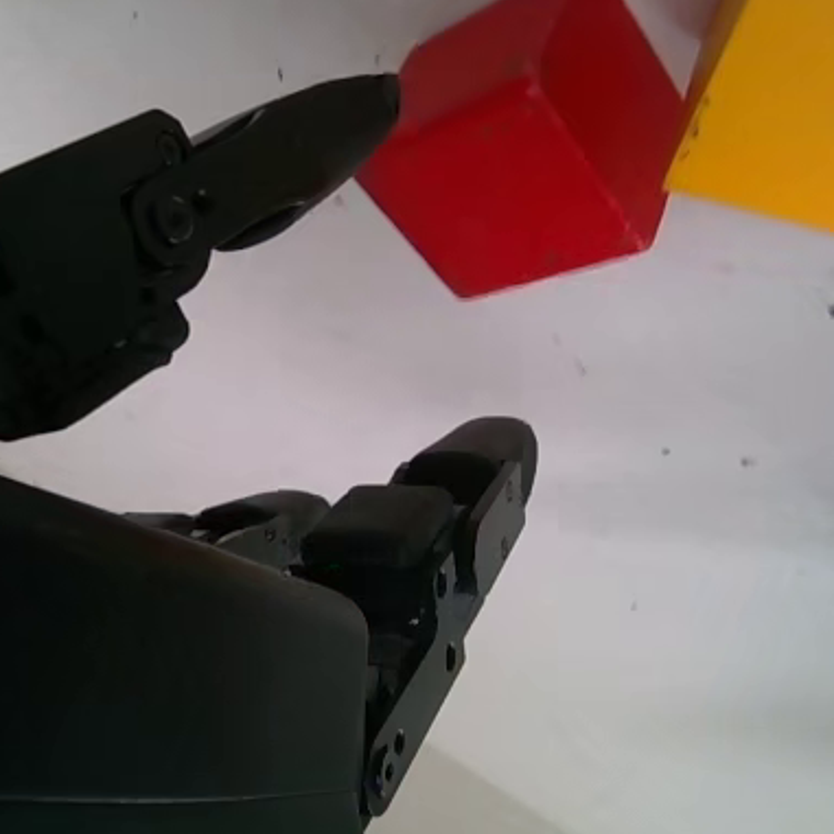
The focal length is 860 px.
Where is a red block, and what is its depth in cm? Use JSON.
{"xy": [524, 160], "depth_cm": 16.2}
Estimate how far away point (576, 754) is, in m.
0.62
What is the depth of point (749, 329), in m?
0.24
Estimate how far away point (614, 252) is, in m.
0.17
